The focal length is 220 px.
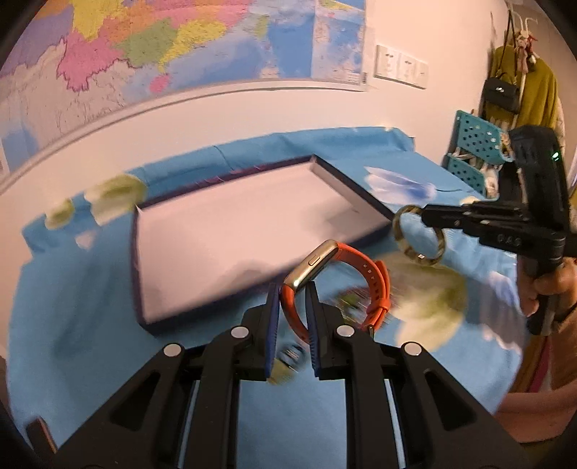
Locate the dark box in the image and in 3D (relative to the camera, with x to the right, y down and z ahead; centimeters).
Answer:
[231,231], at (-7.2, -0.1, 26.3)

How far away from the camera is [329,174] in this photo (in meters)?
0.344

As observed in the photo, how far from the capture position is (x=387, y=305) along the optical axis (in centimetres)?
12.0

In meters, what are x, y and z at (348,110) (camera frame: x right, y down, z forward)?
(0.135, -0.281, 0.447)

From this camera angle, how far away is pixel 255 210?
0.293m

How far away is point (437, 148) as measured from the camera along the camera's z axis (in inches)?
28.90

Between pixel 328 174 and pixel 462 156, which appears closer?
pixel 328 174

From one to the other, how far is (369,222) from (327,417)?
238 millimetres

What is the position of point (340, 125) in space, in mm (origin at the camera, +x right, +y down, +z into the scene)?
(117, -248, 463)

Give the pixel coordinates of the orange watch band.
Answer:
[364, 267]

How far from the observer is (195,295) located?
19.7cm

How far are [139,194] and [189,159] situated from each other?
0.109 metres

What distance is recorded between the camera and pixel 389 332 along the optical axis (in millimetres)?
177

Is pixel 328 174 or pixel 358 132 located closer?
pixel 328 174

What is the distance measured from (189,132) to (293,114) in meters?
0.202

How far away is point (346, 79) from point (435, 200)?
312 mm

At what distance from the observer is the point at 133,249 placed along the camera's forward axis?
7.82 inches

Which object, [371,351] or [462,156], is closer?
[371,351]

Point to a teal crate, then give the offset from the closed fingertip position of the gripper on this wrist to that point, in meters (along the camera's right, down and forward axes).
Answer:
[472, 152], offset (0.783, -0.379, 0.532)

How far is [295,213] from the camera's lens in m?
0.292
